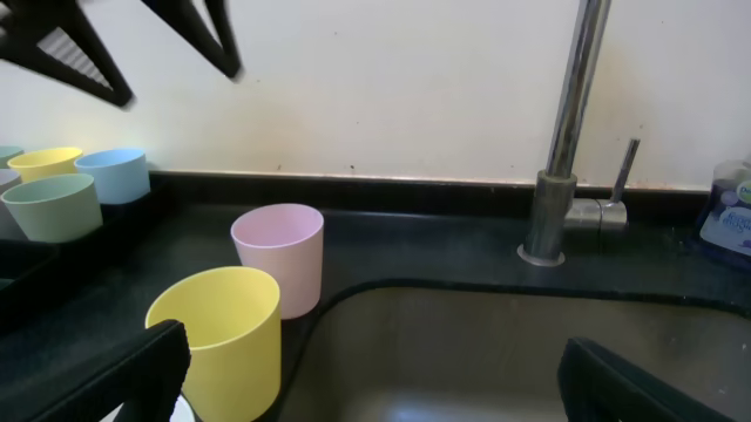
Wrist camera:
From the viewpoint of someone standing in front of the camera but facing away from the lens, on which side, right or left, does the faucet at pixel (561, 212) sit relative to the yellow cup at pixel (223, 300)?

right

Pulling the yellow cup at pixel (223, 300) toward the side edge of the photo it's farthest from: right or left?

right

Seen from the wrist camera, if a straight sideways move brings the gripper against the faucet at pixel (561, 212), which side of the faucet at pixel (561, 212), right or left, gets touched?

left

